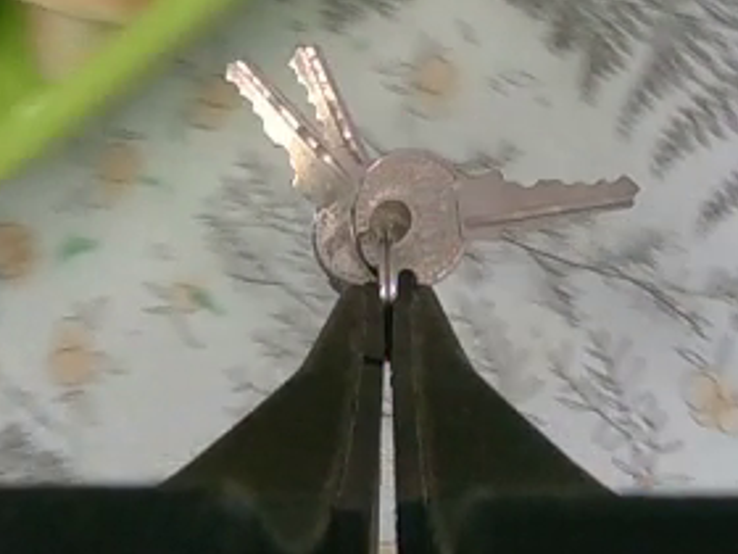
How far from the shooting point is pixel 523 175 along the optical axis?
0.267 metres

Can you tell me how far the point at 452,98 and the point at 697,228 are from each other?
0.071 meters

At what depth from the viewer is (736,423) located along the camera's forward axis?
0.261 m

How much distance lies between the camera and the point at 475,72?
0.874ft

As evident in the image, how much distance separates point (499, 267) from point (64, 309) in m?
0.126

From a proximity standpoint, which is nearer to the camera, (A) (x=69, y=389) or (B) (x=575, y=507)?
(B) (x=575, y=507)

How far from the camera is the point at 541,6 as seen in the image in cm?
26.0

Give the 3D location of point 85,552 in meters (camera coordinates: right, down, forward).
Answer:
(-0.009, 0.009, 0.034)

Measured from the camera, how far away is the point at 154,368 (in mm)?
298

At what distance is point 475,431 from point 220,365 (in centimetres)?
20.7

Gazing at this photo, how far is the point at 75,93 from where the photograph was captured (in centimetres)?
20.6

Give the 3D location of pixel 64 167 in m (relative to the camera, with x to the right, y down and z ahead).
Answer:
(-0.087, -0.032, 0.298)

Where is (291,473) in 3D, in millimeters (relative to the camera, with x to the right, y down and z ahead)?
(-6, 15, 83)

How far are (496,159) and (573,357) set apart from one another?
0.055m

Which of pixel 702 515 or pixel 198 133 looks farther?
pixel 198 133

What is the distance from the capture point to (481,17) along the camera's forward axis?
264 mm

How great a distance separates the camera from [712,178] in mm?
255

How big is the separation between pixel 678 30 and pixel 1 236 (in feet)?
0.652

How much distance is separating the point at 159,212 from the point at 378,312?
17.3 centimetres

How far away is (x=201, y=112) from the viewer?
0.939ft
